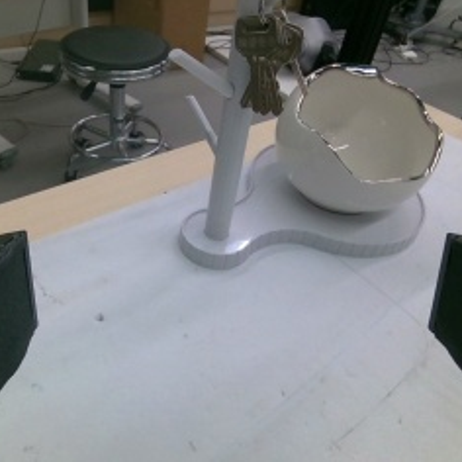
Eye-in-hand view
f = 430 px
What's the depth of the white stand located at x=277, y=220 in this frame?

about 14.2 in

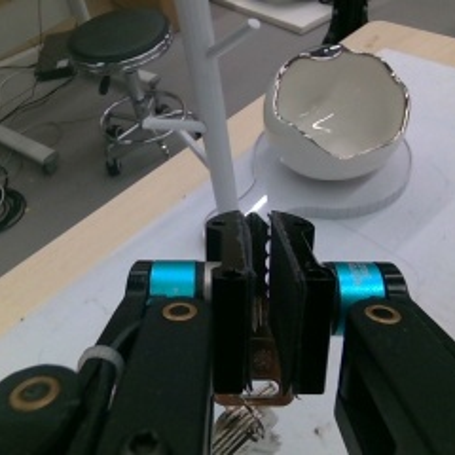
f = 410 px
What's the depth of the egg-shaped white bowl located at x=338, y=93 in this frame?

about 16.8 in

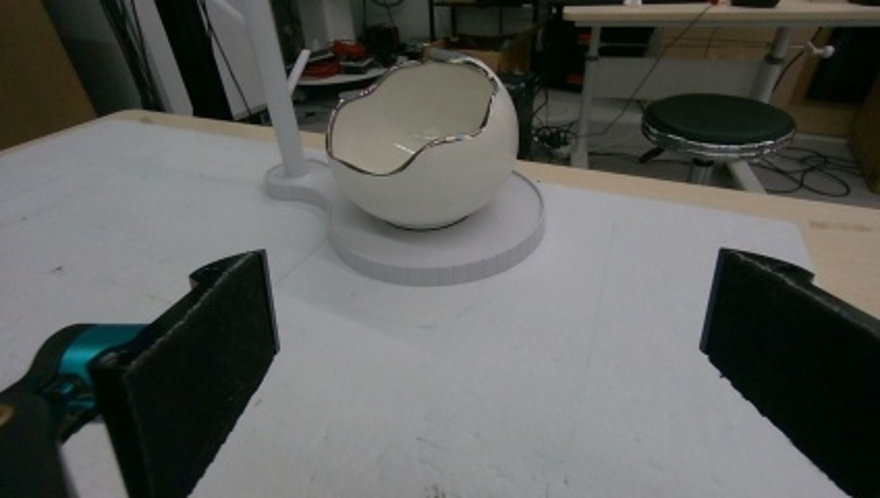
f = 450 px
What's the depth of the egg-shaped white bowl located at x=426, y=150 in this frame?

about 10.1 in

